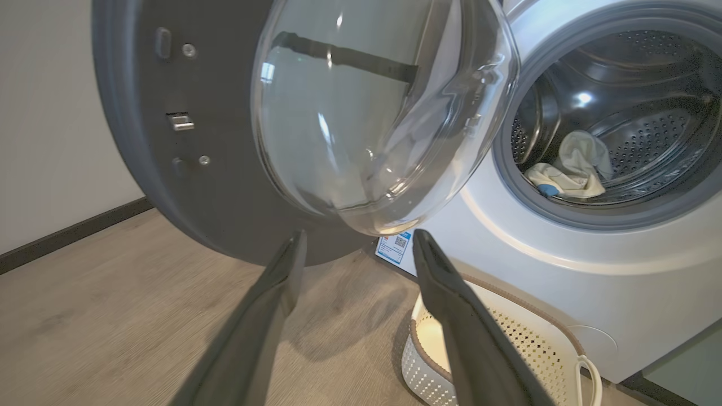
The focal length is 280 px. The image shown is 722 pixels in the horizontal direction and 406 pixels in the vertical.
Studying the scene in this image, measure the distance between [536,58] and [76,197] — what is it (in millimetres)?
979

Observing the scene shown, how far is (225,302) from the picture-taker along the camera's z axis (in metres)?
0.61

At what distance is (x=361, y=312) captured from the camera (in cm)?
63.8

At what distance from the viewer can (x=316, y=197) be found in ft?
0.86

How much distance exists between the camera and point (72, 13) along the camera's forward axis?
465mm

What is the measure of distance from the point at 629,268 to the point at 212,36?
0.64 metres

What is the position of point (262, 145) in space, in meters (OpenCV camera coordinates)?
(-0.077, -0.041, 0.216)

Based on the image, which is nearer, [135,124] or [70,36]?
[135,124]

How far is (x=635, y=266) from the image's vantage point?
1.424 feet

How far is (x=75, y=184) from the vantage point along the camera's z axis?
61.0 cm

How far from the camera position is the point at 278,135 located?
8.83 inches

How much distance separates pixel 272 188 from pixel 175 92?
3.91 inches

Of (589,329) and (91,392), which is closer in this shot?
(91,392)

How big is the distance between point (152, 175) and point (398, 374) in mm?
550

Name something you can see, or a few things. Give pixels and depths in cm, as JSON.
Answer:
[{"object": "door latch", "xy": [179, 121], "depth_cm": 17.2}]

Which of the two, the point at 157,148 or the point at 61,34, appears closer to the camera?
the point at 157,148

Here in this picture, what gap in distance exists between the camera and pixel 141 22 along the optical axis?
0.452 ft

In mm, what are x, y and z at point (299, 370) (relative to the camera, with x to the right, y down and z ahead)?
(-114, 328, 518)
